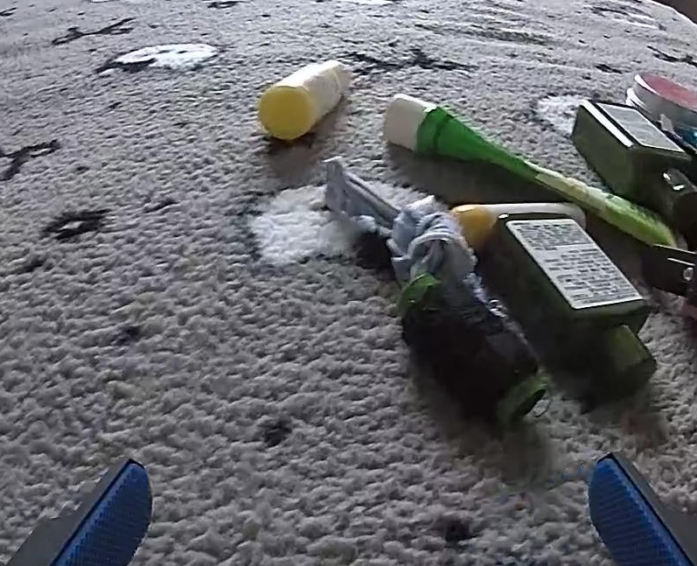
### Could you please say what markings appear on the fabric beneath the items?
Scattered black and white patches

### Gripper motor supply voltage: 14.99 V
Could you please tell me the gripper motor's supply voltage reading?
14.99 V

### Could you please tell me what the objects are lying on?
A grey, fluffy textile surface

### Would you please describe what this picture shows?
Several bottles, tubes and other small items, mostly green, white and yellow, lie scattered towards the right on a fluffy grey fabric, with two blue gripper tips at the bottom corners.

### Has the grey bed cover at (110, 289) got more than 40cm of space between it and the camera? Answer in JSON.
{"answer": false}

### Which has the lower depth value, the surface at (397, 233) or the surface at (152, 338)? Answer in JSON.
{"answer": "surface at (152, 338)"}

